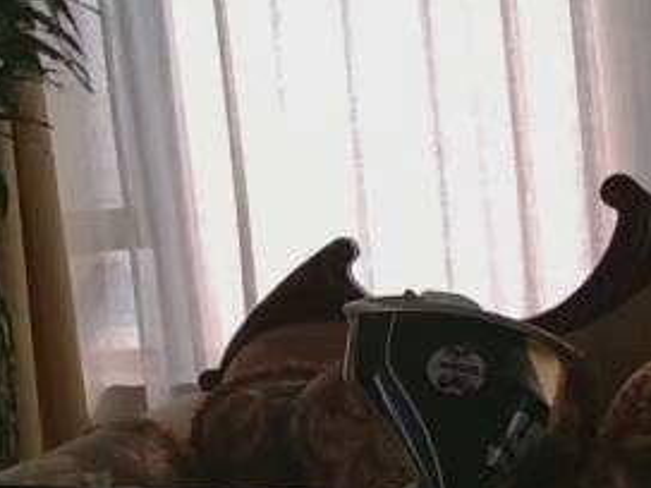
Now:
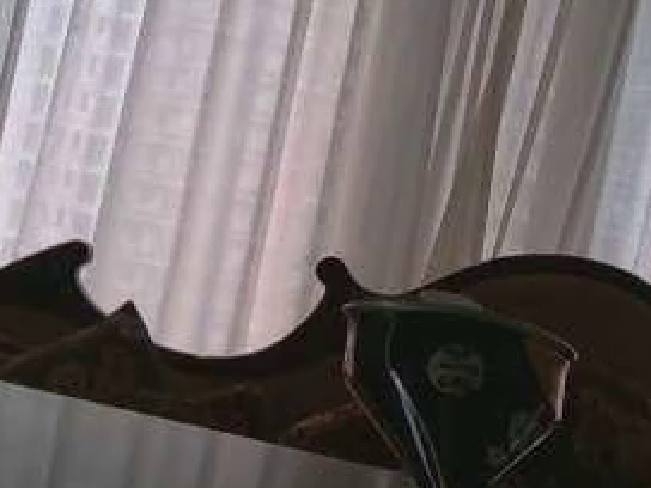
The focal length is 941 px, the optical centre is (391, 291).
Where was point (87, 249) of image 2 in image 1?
[352, 244]
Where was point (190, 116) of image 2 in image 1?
[416, 68]
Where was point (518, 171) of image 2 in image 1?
out of view
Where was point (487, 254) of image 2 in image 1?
out of view
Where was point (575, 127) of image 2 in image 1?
out of view
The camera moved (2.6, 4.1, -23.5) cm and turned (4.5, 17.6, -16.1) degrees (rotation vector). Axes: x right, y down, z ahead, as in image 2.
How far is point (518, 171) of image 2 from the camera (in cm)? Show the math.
In image 1: out of view, so can't triangulate
Estimated depth ≈ 252.1 cm
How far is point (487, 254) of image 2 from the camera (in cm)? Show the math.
In image 1: out of view, so can't triangulate
Estimated depth ≈ 249.7 cm
